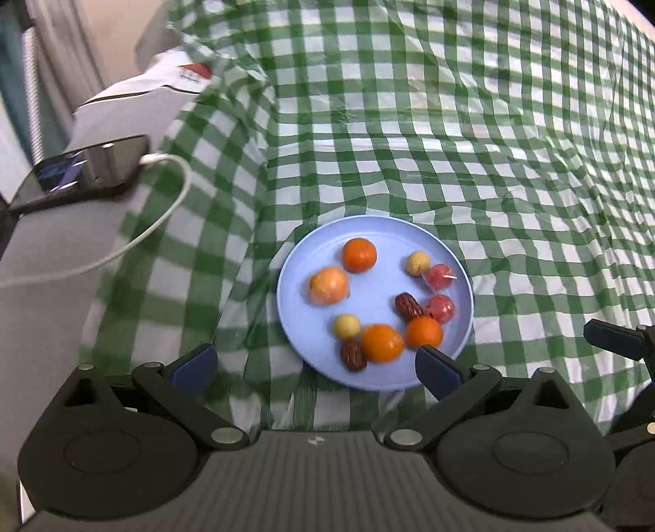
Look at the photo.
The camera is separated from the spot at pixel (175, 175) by 25.8 cm.
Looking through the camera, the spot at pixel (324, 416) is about 24.5 cm away.
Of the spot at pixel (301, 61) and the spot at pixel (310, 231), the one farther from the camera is the spot at pixel (301, 61).
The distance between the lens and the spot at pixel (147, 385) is 7.6 cm.
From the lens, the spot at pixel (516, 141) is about 46.8 cm away.
